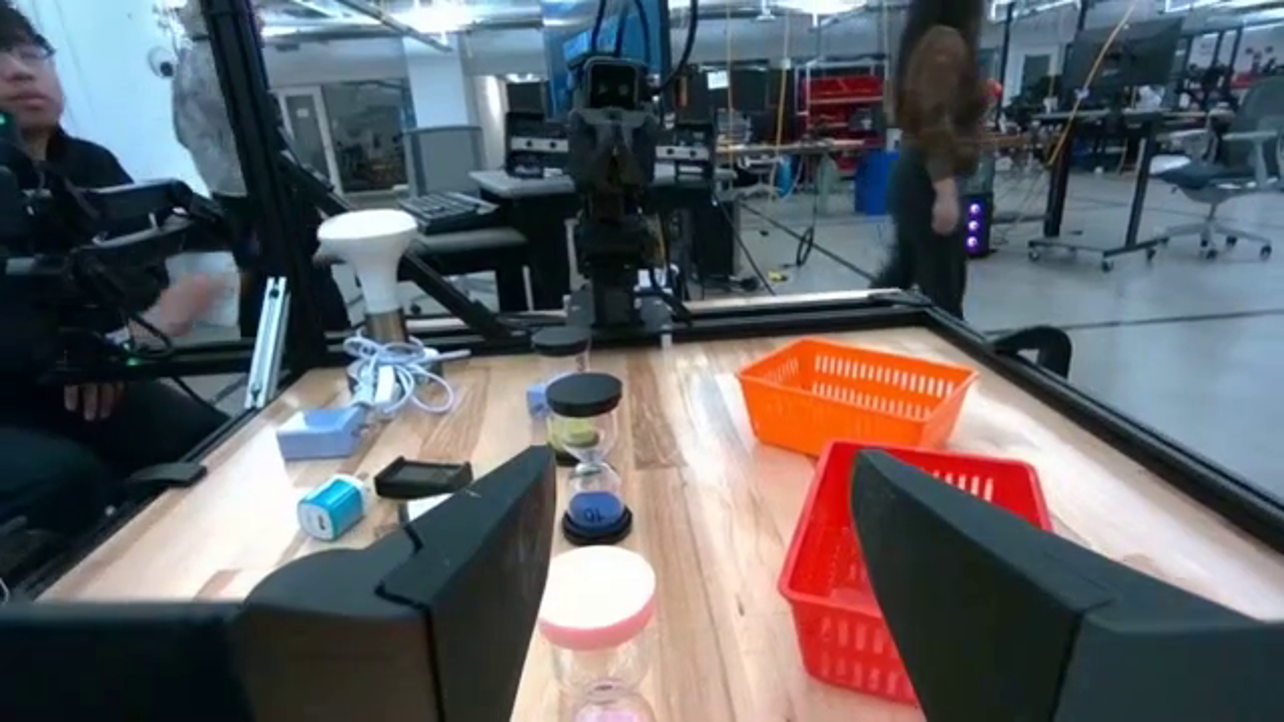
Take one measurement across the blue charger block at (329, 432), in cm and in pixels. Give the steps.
Actual span ≈ 6.4 cm
Endpoints: (277, 436), (359, 431)
Span in pixels = √((359 - 277)² + (436 - 431)²) = 82 px
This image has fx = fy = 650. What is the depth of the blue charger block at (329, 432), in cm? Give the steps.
Distance from the camera = focal length × actual span / span in pixels = 650 × 6.4 / 82 = 50.7 cm
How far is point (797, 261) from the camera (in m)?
3.994
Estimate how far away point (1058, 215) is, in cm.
453.6
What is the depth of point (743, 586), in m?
0.365
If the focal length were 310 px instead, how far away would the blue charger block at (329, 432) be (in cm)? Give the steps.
Distance from the camera = focal length × actual span / span in pixels = 310 × 6.4 / 82 = 24.2 cm
